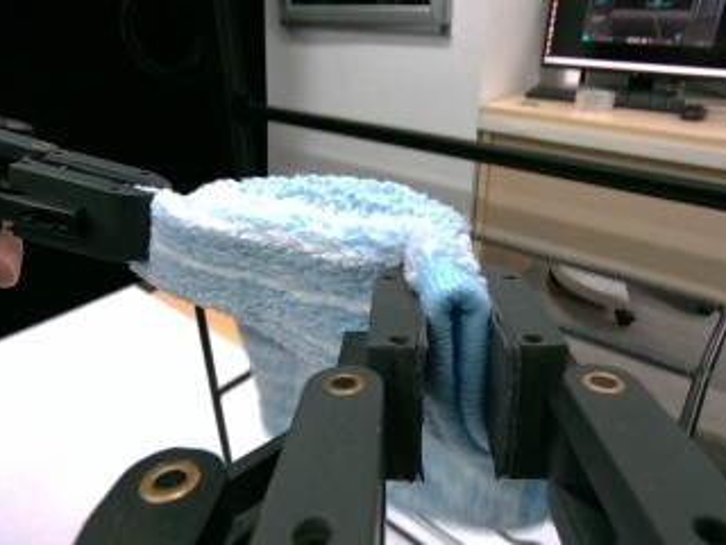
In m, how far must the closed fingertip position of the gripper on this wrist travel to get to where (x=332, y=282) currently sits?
0.03

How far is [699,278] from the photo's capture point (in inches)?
46.66

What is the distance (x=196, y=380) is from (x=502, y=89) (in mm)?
1249

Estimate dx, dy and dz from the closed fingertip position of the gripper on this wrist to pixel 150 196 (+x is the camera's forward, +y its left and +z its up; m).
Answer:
(0.048, 0.084, 0.030)

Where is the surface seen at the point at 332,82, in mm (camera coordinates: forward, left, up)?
(1618, 97, 619)

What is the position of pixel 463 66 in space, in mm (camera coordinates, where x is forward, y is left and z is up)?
(1327, -278, 562)

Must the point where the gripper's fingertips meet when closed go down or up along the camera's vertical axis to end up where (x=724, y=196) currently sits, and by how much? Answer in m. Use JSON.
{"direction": "up", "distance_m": 0.139}

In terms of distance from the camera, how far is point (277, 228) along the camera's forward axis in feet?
0.42

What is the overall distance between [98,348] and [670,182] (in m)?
0.94

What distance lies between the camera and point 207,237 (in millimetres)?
152

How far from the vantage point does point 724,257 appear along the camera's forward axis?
113.3cm

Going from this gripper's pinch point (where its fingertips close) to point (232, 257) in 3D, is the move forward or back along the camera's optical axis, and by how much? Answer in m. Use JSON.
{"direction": "forward", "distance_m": 0.026}

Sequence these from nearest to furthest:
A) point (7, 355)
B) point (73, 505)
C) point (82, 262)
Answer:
point (73, 505) → point (7, 355) → point (82, 262)

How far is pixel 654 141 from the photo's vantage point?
109.5cm

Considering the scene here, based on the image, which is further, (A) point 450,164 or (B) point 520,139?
(A) point 450,164

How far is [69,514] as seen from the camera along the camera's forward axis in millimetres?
412

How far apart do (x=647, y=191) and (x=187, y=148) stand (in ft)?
4.53

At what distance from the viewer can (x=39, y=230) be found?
158 mm

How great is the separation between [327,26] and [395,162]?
468 millimetres

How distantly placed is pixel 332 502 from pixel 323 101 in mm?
1738

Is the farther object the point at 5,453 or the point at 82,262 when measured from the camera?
the point at 82,262

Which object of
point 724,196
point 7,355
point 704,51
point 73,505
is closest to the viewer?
point 73,505

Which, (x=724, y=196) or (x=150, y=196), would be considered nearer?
(x=150, y=196)

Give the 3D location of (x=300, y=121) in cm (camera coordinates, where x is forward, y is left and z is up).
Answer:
(141.3, 17.3, 42.8)

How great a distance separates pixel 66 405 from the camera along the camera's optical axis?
20.63 inches

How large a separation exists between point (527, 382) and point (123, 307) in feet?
2.32

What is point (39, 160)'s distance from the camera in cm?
17.2
